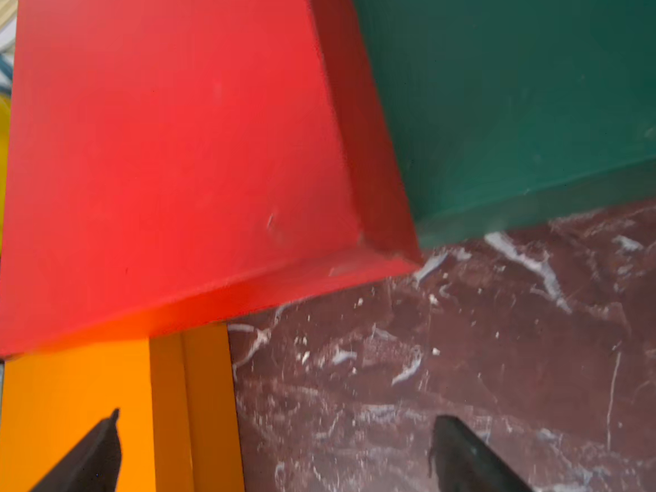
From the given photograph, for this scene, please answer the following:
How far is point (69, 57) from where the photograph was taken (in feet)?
0.737

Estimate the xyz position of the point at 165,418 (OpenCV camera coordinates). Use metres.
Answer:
(-0.141, 0.137, 0.316)

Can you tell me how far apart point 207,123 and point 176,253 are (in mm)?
57

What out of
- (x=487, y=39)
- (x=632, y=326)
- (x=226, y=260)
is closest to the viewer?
(x=226, y=260)

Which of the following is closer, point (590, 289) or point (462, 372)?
point (590, 289)

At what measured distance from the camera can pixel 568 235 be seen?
1.039 feet

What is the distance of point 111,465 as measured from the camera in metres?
0.088

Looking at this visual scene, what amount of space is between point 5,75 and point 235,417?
0.563 m

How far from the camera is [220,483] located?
0.365m

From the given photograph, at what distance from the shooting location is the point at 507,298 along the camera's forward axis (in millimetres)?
327

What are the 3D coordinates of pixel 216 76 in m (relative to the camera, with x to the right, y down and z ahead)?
(-0.053, -0.074, 0.166)

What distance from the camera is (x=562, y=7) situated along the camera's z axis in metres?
0.224

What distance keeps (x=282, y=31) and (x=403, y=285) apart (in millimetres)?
252

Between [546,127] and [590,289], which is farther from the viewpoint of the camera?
[590,289]

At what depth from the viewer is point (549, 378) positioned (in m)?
0.311

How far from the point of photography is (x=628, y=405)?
0.293m

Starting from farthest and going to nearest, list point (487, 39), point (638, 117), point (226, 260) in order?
1. point (487, 39)
2. point (638, 117)
3. point (226, 260)

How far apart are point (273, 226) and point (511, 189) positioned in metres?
0.146

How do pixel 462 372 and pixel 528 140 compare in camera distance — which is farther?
pixel 462 372

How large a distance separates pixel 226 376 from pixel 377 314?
0.584 feet

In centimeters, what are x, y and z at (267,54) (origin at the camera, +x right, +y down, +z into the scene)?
(-2.7, -7.7, 15.5)

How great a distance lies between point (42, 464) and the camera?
354mm

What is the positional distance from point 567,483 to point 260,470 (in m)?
0.259
